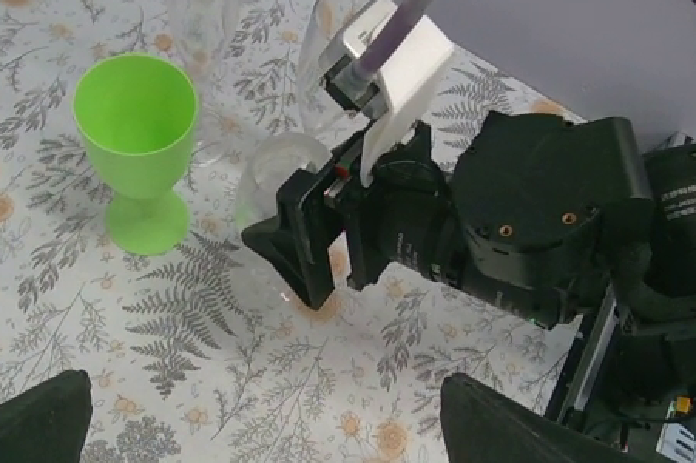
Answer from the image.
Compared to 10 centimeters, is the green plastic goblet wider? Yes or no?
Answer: no
